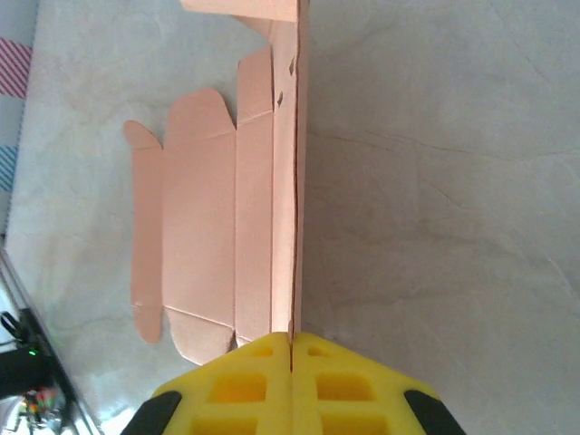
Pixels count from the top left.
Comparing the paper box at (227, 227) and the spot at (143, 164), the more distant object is the spot at (143, 164).
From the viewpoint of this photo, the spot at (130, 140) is 356mm away.
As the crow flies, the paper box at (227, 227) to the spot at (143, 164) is 134mm.
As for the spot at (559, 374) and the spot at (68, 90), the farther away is the spot at (68, 90).
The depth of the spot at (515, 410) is 152mm.
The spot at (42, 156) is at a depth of 517mm.
